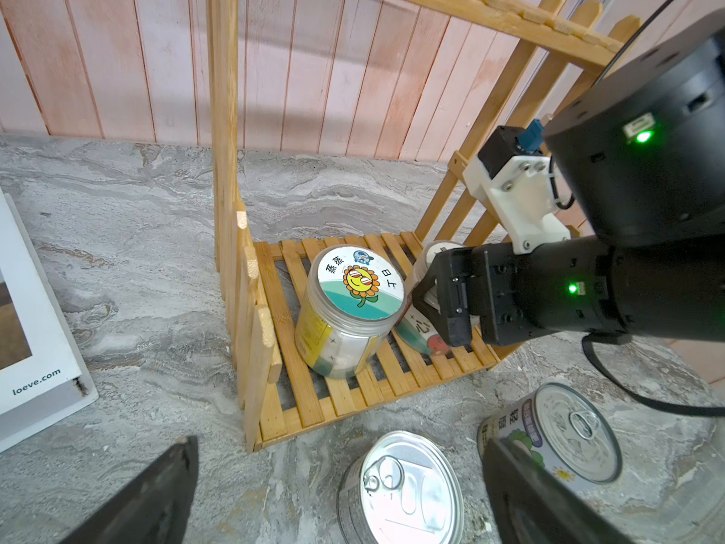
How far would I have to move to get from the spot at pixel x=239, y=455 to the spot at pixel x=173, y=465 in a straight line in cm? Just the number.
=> 19.0
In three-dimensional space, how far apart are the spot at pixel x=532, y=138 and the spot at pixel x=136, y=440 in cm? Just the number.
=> 36.0
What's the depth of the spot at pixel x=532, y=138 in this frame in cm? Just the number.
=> 22.7
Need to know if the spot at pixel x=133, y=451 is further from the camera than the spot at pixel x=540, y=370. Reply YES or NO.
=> NO
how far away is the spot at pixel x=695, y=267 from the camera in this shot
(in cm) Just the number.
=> 13.5
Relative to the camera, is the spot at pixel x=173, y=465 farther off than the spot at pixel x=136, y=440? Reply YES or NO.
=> NO
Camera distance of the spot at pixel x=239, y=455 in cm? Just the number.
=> 23.5
